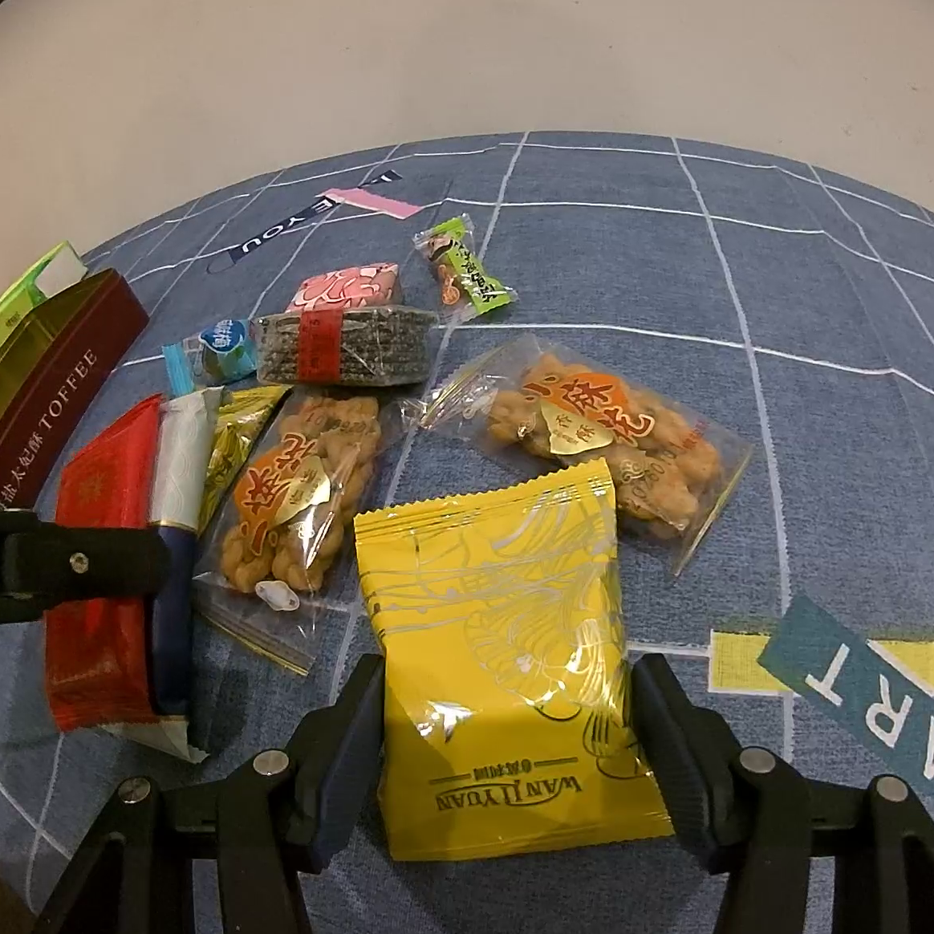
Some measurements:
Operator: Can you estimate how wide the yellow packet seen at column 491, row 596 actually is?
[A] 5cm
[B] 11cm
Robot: A
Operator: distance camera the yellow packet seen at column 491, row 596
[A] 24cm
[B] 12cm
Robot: B
